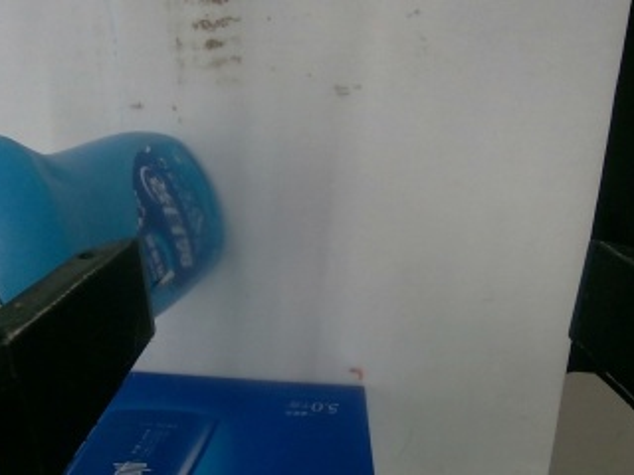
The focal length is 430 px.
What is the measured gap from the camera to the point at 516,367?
0.295m

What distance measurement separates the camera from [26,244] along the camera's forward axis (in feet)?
0.391

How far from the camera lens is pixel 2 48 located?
261mm

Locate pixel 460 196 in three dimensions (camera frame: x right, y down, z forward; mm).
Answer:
(90, -26, 270)

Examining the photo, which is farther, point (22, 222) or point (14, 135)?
point (14, 135)

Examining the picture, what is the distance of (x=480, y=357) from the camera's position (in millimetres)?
294

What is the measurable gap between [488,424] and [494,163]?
185mm

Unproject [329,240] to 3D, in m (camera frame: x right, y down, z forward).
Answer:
(0.008, 0.002, 0.280)

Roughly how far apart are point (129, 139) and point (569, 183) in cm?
25.7

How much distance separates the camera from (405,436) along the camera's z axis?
1.017 ft

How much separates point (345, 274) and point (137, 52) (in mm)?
188

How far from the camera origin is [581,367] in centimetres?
29.8

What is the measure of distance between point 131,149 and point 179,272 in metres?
0.062

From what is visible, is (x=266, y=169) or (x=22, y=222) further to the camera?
(x=266, y=169)

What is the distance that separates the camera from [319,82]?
258mm

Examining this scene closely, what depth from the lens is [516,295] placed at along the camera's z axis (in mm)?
283

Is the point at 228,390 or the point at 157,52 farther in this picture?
the point at 228,390
